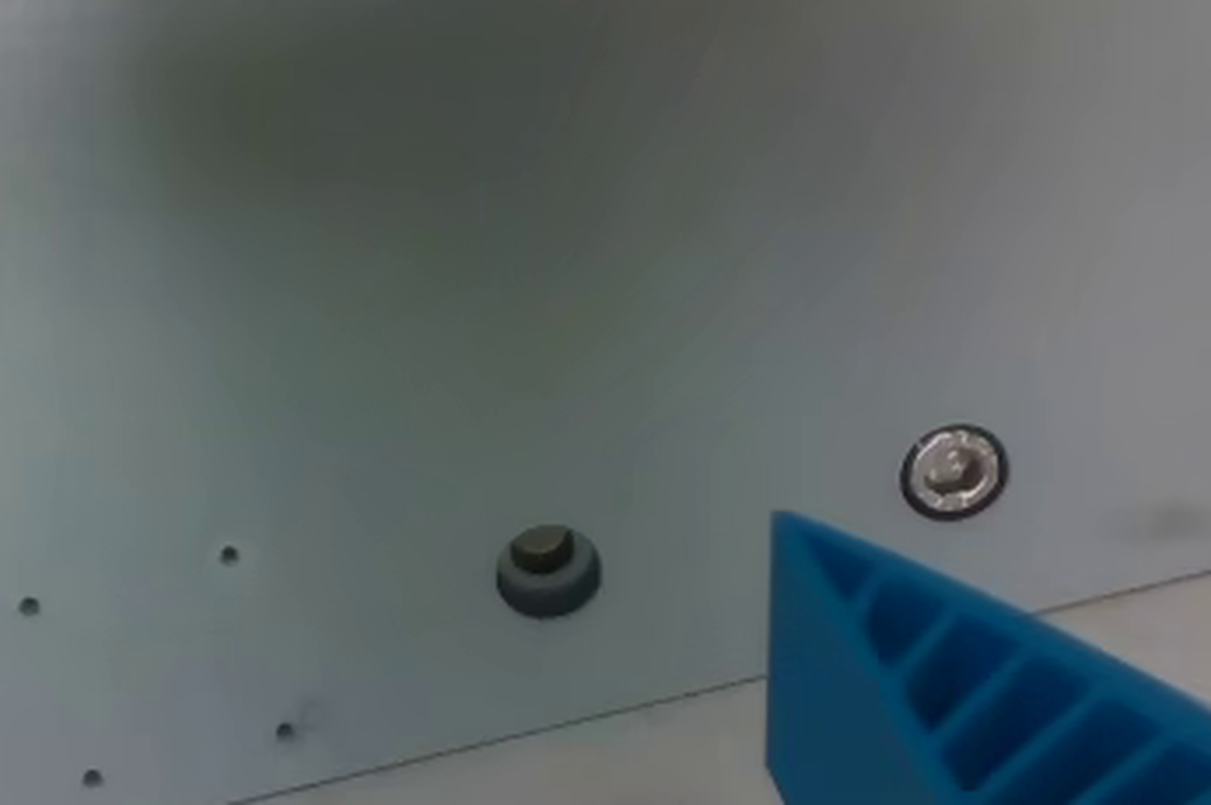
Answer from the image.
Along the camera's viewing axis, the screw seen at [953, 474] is 365 millimeters out.
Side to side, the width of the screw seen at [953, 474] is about 17 millimeters.
